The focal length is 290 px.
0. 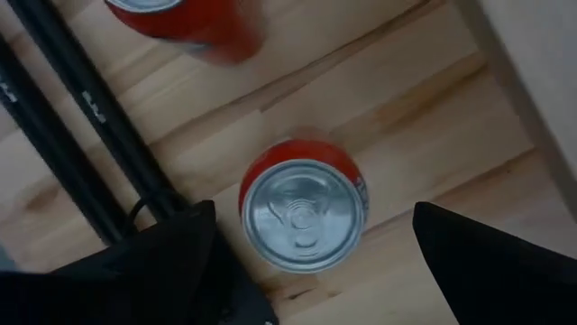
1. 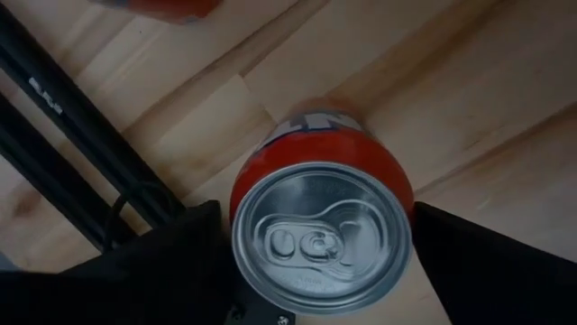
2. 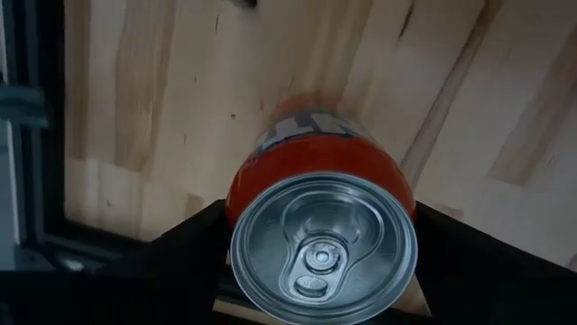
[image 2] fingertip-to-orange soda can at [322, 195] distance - 23 mm
